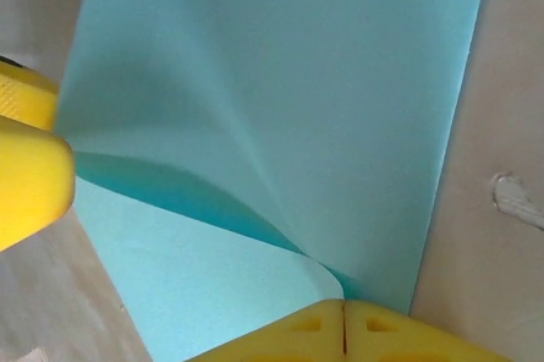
Q: Quick one: lateral offset from the jaws to the sheet near (291, 29)? Use millimetres.
A: 10 millimetres to the left.
Q: How much more forward travel do the fingers need to be level with the sheet near (291, 29)? Use millimetres.
A: 27 millimetres.
Q: Up or down, and how much, to bring the fingers in line with the sheet near (291, 29) in the wrist camera picture?
A: 51 millimetres up B: 51 millimetres down
A: A
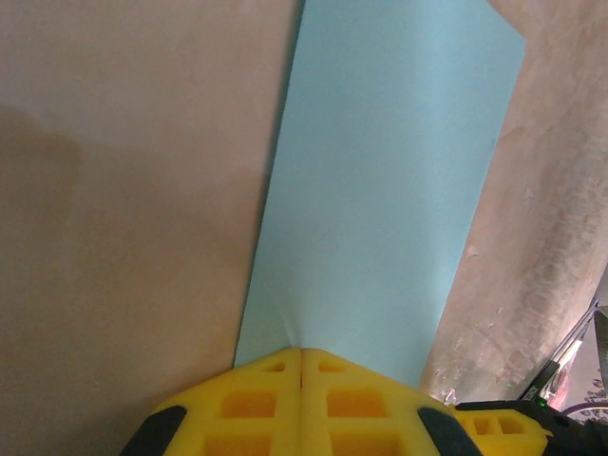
Q: Quick one: lateral offset from the jaws to the sheet near (380, 190)?
A: 20 millimetres to the right B: 20 millimetres to the left
A: A
Q: How much more forward travel do the fingers need to be level with the sheet near (380, 190)?
A: 21 millimetres B: 35 millimetres
A: A
Q: Up or down, and how much, to bring the fingers in line with the sheet near (380, 190) in the wrist camera picture?
A: 39 millimetres up B: 39 millimetres down
A: A
